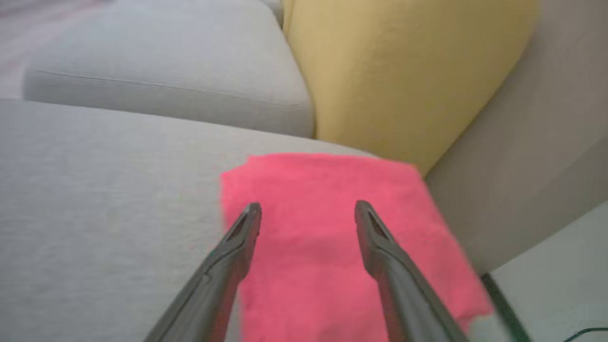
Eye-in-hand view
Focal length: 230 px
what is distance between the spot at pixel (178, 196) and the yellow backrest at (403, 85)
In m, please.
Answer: 0.408 m
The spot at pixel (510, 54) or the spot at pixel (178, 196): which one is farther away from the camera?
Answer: The spot at pixel (510, 54)
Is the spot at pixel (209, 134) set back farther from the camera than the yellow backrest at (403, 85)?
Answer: No
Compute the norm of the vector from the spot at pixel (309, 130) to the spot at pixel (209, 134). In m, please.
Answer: 0.303 m
